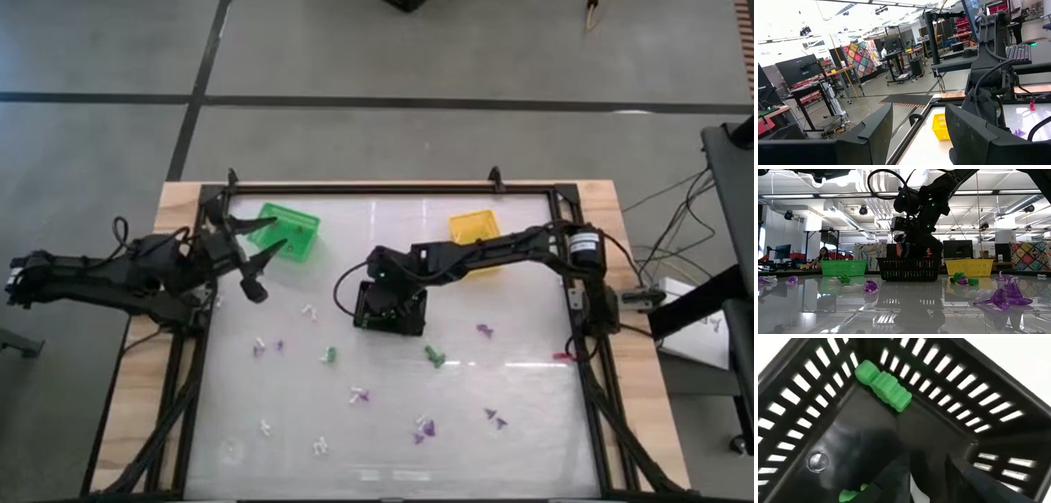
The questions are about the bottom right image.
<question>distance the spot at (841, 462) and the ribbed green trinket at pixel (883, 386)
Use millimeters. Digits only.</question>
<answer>48</answer>
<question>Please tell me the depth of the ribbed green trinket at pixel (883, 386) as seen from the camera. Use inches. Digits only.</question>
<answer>4.8</answer>
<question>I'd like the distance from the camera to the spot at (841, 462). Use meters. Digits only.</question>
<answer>0.123</answer>
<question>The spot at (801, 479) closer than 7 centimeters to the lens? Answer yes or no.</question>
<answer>no</answer>
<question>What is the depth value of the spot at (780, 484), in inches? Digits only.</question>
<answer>4.6</answer>
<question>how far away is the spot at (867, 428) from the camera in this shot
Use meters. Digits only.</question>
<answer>0.128</answer>
